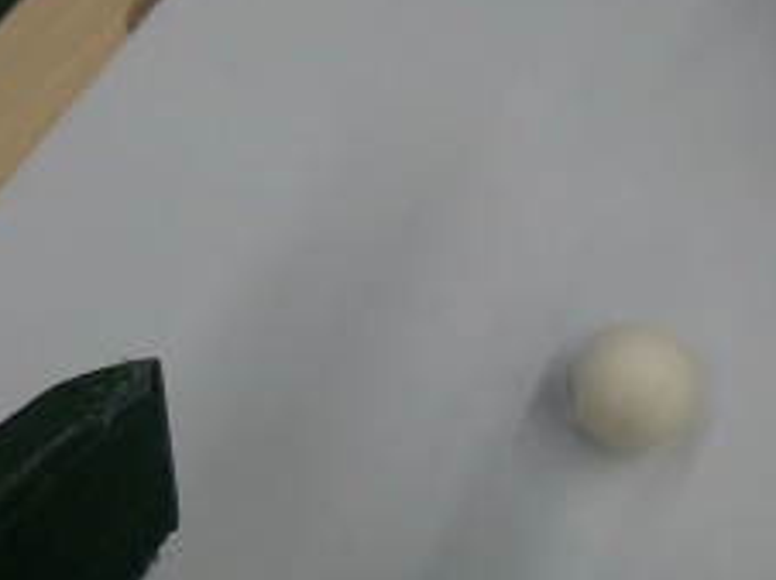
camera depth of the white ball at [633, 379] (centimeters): 22.6
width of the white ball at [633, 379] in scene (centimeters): 3.8
